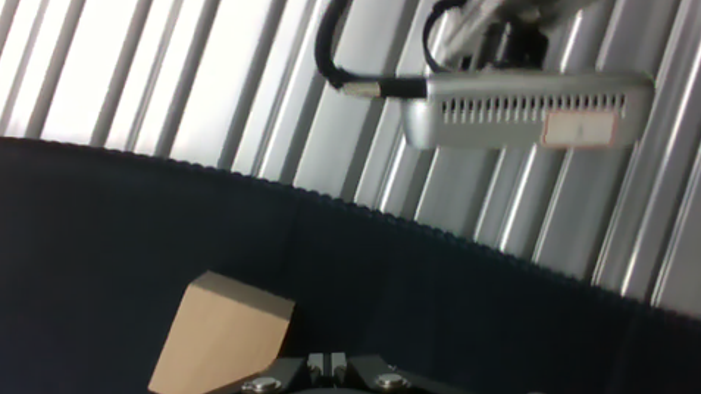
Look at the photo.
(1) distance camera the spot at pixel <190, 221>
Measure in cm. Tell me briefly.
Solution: The spot at pixel <190, 221> is at a depth of 41cm.
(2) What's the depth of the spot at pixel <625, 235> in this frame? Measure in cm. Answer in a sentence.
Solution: From the viewpoint of this photo, the spot at pixel <625, 235> is 42cm away.
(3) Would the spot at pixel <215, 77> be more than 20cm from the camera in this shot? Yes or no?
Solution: yes
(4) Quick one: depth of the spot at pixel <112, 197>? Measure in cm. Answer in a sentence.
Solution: Looking through the camera, the spot at pixel <112, 197> is about 41cm away.
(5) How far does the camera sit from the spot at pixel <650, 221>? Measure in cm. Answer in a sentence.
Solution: The z-distance from the camera to the spot at pixel <650, 221> is 42cm.
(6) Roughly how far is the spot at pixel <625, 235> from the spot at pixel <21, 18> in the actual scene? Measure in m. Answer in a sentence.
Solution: Measured point to point, the spot at pixel <625, 235> and the spot at pixel <21, 18> are 0.40m apart.
